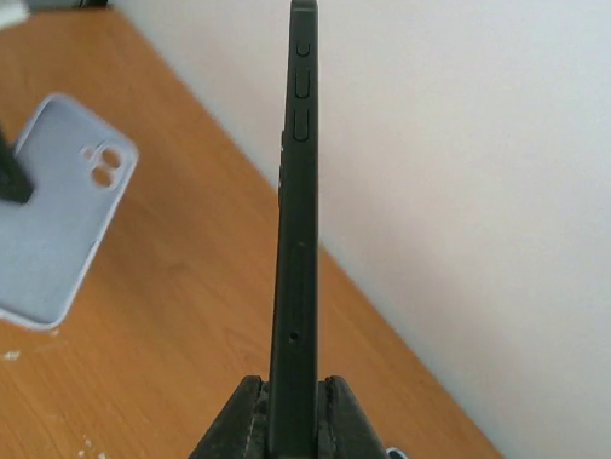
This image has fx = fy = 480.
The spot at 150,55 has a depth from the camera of 70 cm.
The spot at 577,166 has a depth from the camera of 43 cm.
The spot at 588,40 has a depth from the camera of 40 cm.
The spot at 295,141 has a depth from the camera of 12 cm.
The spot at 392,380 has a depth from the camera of 57 cm.
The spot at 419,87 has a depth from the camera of 49 cm.
